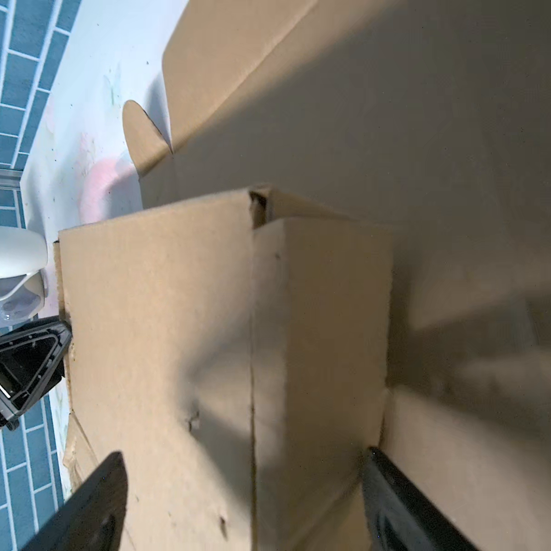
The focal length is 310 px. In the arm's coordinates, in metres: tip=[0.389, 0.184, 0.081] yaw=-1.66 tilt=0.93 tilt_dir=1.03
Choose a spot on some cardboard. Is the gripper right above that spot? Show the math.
Cardboard: at (471, 123)
Where the gripper would land: (235, 466)
Gap right in the picture ≈ 0.040 m
Gap up in the picture ≈ 0.097 m
Picture right, in the arm's axes = (cos(yaw), sin(yaw)) = (cos(-1.66), sin(-1.66)) = (-0.089, -0.996)
Picture up, in the arm's axes = (-sin(yaw), cos(yaw)) = (0.996, -0.089)
Move = gap right × picture right + gap up × picture up = 0.040 × (-0.089, -0.996) + 0.097 × (0.996, -0.089) = (0.093, -0.048) m
Goal = tip + move = (0.389, 0.184) + (0.093, -0.048) = (0.482, 0.136) m
Length of the move = √(0.093² + (-0.048)²) = 0.105 m
Lined up (within 0.02 m)? 0.105 ≥ 0.02, so no
